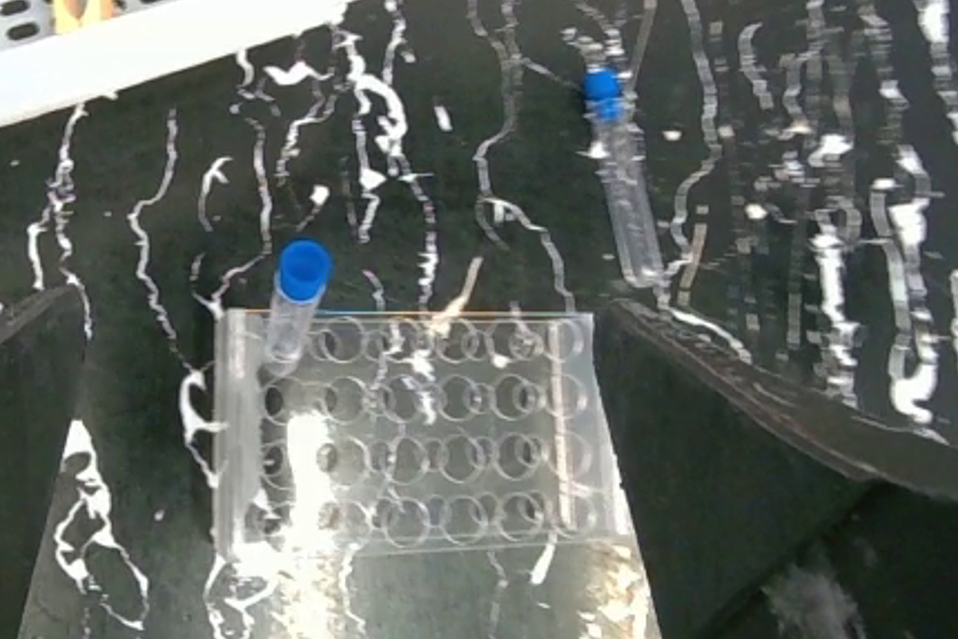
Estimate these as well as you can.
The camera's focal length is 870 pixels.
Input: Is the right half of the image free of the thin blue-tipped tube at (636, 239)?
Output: no
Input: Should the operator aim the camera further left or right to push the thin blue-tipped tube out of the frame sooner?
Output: left
